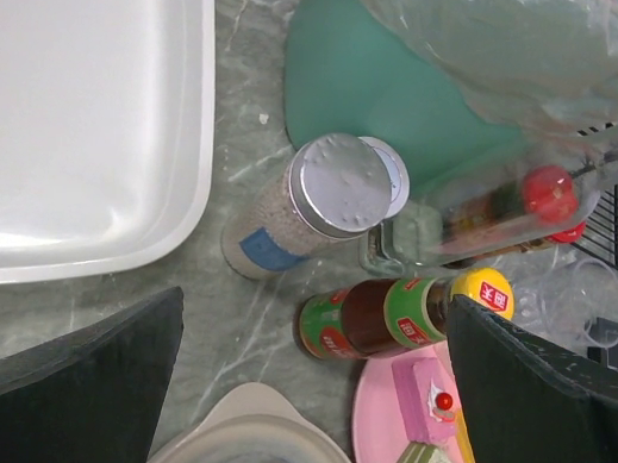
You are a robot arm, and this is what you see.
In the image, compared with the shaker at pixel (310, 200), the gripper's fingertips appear lower.
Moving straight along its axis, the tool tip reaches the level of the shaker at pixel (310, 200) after 0.086m.
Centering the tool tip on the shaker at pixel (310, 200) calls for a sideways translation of 0.006m to the left.
